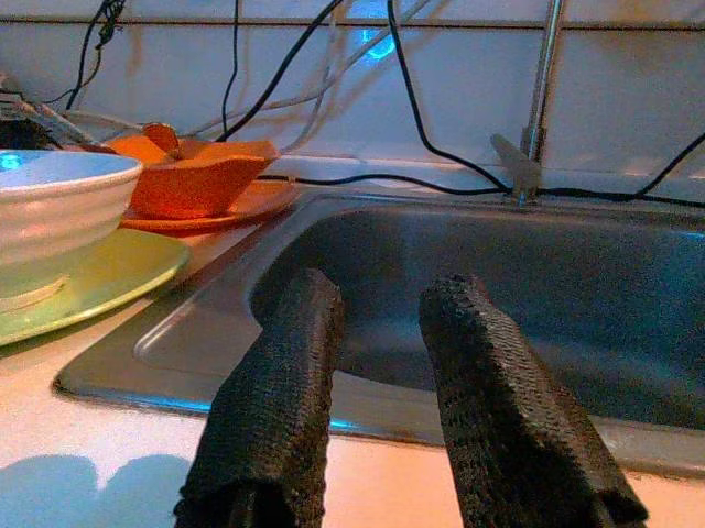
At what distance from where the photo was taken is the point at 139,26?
0.538 meters

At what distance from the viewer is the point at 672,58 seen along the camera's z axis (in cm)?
44.8

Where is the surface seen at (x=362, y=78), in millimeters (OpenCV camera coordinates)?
(12, -206, 507)

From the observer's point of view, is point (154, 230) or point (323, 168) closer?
point (154, 230)

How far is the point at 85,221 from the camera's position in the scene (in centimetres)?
19.5

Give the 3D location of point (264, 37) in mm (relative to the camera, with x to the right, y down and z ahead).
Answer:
(-102, -256, 512)

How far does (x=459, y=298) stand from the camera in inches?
3.41

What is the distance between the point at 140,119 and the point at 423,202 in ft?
1.301

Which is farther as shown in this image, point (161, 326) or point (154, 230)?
point (154, 230)

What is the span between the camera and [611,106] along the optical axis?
471mm

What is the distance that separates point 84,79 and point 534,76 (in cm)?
56.2

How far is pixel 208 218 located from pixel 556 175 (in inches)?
14.89

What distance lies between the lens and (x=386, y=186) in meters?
0.529

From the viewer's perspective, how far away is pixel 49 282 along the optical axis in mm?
204

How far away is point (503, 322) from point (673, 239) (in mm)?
435

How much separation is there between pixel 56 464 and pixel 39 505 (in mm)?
14

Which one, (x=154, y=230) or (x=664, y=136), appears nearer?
(x=154, y=230)

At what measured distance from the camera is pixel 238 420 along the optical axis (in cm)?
6.0

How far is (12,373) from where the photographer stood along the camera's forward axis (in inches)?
6.70

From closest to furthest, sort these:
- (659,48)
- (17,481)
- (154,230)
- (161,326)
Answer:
1. (17,481)
2. (161,326)
3. (154,230)
4. (659,48)

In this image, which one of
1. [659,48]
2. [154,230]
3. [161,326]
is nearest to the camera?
[161,326]

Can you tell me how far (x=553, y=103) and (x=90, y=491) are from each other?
1.702ft

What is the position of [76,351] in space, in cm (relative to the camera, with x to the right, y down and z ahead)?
(-11.7, 4.0, 18.6)
